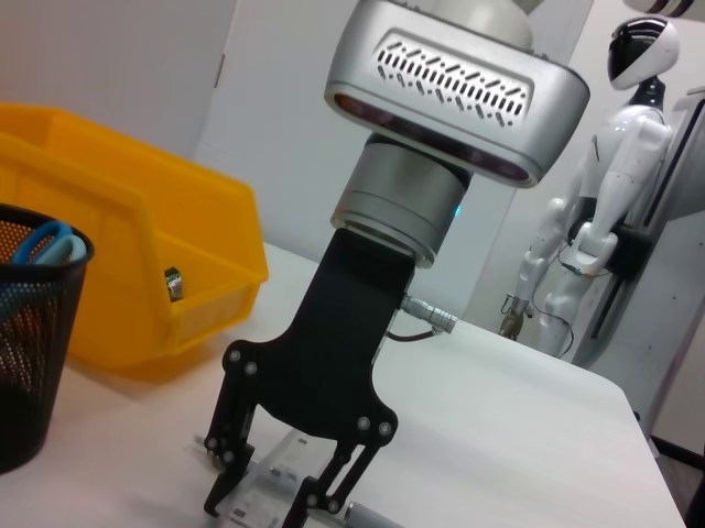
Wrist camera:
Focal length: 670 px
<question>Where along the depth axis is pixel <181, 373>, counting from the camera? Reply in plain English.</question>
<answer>Looks like 455 millimetres.</answer>
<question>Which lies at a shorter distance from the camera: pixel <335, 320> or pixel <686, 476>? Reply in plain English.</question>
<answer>Pixel <335, 320>, I think.</answer>
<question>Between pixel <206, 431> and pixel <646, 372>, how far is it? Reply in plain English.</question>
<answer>About 1902 millimetres, straight-line.</answer>
